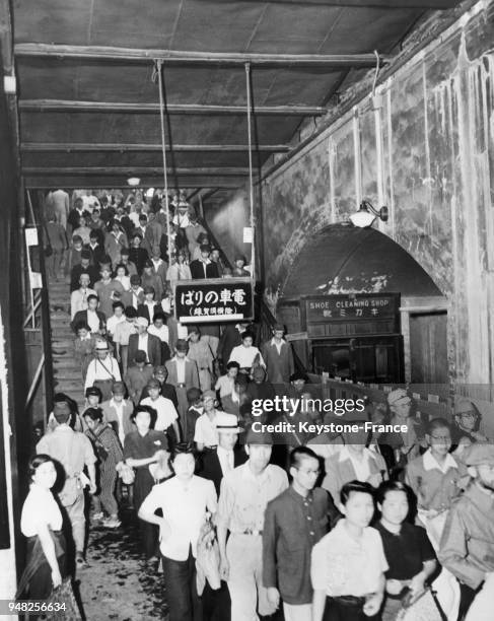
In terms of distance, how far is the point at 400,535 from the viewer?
4082 millimetres

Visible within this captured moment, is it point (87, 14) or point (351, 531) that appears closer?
point (351, 531)

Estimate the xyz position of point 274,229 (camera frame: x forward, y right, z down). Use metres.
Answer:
(13.45, 0.59, -1.72)

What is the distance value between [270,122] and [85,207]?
8053mm

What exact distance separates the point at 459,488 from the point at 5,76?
258 inches

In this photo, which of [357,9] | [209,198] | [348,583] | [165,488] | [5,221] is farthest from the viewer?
[209,198]

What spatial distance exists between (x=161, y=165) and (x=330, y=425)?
30.5ft

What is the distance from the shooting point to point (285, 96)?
1023cm

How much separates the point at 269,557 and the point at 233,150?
30.9 feet

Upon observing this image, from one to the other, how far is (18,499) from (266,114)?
732 centimetres

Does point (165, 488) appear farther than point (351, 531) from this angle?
Yes

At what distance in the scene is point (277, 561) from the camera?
4367 mm

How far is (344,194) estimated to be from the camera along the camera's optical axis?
9969mm

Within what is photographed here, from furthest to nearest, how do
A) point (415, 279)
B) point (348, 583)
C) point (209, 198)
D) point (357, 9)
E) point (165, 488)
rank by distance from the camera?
point (209, 198)
point (415, 279)
point (357, 9)
point (165, 488)
point (348, 583)

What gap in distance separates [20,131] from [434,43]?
289 inches

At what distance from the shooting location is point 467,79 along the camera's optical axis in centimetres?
669

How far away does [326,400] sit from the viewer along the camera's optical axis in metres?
10.3

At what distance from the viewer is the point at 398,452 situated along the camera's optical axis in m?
7.00

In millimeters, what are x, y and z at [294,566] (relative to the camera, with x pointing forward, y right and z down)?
(4293, 325, 1747)

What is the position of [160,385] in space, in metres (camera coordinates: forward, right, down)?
(9.20, -1.26, 1.09)

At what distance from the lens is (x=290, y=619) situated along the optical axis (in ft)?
14.5

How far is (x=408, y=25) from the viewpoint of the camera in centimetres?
802

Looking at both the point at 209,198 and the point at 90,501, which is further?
the point at 209,198
